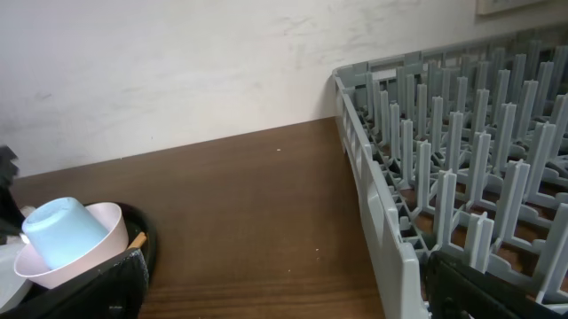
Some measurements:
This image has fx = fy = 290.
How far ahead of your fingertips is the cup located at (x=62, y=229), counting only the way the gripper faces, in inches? The axial distance from the jaws to the cup located at (x=62, y=229) is 7.3 inches.
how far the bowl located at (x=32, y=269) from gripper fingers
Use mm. The Euclidean distance from the gripper fingertips to the bowl located at (x=32, y=269) is 375 millimeters.
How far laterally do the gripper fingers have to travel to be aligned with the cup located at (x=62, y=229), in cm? The left-right offset of the cup located at (x=62, y=229) with respect to the end effector is 24.9 centimeters to the left.
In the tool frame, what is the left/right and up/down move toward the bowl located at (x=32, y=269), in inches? In the tool frame, pointing the fingers straight at the bowl located at (x=32, y=269) calls for a shift of 11.2 inches to the left and 7.0 inches down.
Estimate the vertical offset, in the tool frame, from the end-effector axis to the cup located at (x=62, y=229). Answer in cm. The gripper's vertical error to the cup located at (x=62, y=229), expressed in its own frame, is 13.6 centimeters down.
